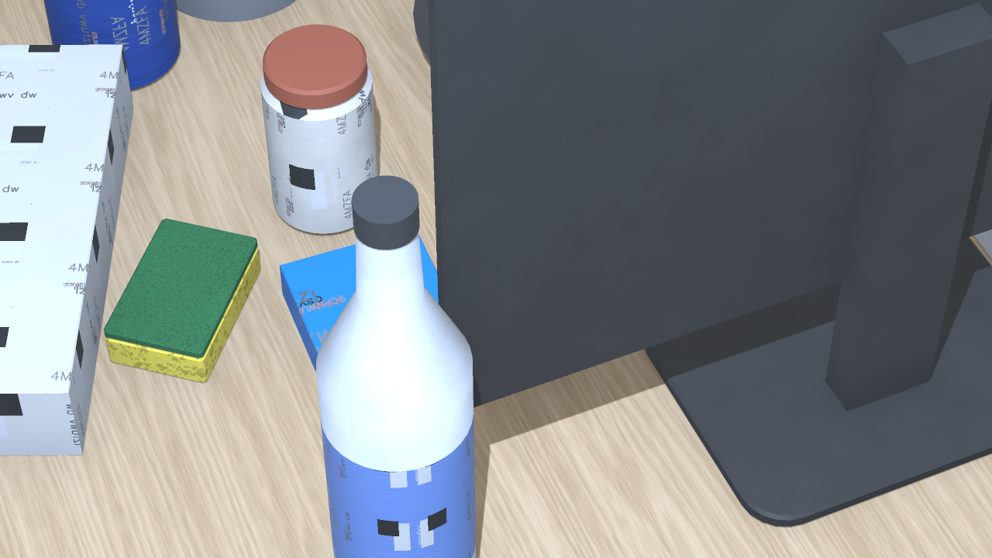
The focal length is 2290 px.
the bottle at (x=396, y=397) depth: 1.1 m
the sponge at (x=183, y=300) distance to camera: 1.3 m
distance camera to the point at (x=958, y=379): 1.3 m
